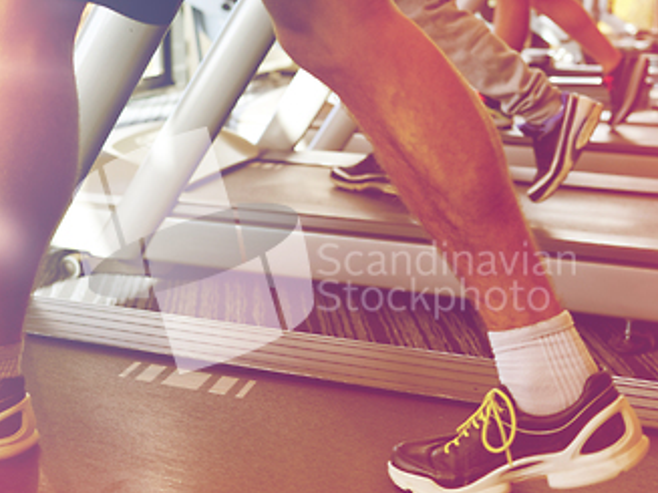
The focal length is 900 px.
the black sneaker at column 524, row 447 width (real) - 4 inches
the shoe sole at column 544, row 465 depth value - 40 inches
the shoe sole at column 544, row 465 len - 11 inches
depth reading for the black sneaker at column 524, row 447 - 40 inches
longest extent of the black sneaker at column 524, row 447 - 11 inches
